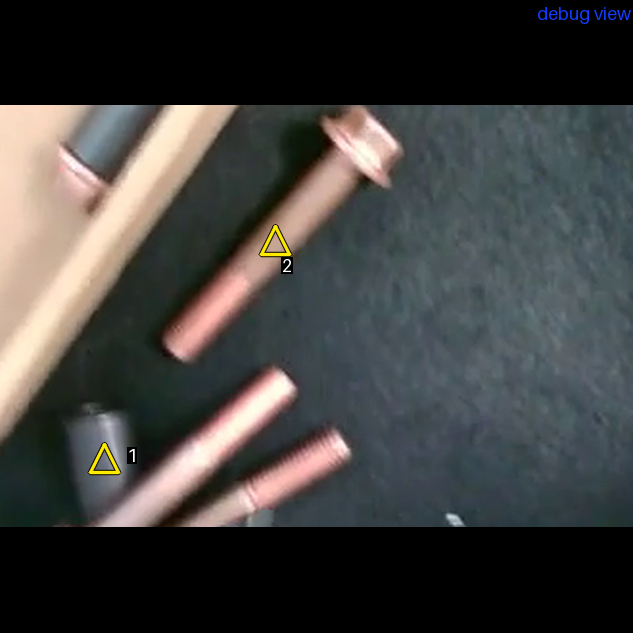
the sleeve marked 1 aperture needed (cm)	1.6
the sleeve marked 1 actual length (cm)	2.6
